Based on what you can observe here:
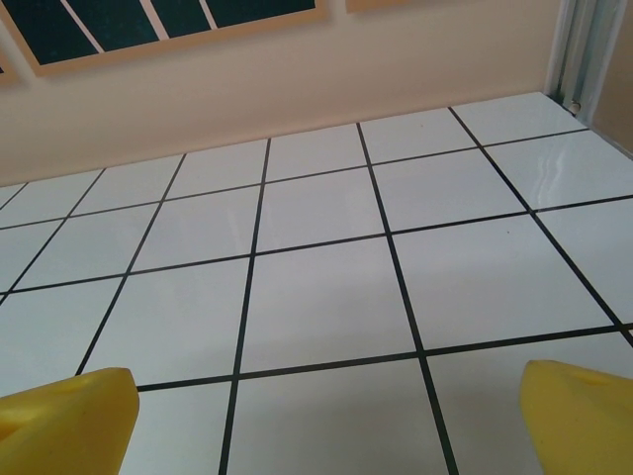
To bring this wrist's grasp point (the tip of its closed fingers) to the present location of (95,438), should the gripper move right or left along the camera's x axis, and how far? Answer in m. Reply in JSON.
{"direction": "left", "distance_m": 0.047}

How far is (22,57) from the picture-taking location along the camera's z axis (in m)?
0.42

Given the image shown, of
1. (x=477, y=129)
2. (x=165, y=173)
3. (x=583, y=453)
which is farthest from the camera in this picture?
(x=165, y=173)

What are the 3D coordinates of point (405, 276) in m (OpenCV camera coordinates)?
(0.056, 0.022, 0.247)

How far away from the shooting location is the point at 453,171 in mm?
327

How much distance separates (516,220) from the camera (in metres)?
0.27

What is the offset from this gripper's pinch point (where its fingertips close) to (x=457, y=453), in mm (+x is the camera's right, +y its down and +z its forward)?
(58, 56, 71)

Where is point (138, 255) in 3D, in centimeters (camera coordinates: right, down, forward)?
(-14.3, 1.1, 31.3)

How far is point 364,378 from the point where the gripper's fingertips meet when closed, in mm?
113

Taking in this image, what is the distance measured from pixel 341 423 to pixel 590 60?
0.45 metres

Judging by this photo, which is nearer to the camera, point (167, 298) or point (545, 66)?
point (167, 298)

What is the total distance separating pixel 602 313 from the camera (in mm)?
203

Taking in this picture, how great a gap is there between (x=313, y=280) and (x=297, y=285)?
0.01 metres

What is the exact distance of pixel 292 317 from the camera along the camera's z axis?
0.24m

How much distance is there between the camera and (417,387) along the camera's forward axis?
0.622ft

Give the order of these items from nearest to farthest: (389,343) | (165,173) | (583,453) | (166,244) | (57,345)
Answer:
(583,453) < (389,343) < (57,345) < (166,244) < (165,173)

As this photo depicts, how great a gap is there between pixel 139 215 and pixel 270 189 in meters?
0.12

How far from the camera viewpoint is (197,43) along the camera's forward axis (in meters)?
0.42

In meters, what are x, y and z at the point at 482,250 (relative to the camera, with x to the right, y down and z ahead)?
(0.107, 0.006, 0.252)

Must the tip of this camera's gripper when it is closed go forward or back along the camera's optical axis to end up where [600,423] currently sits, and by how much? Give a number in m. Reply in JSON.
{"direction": "back", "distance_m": 0.026}

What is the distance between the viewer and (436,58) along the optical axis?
434 millimetres

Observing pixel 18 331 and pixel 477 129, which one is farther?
pixel 477 129

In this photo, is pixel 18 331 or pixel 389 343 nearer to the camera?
pixel 389 343

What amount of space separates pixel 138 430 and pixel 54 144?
1.418 ft

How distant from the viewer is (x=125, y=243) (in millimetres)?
329

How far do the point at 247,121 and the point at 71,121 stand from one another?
21.2 cm

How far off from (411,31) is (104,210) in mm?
368
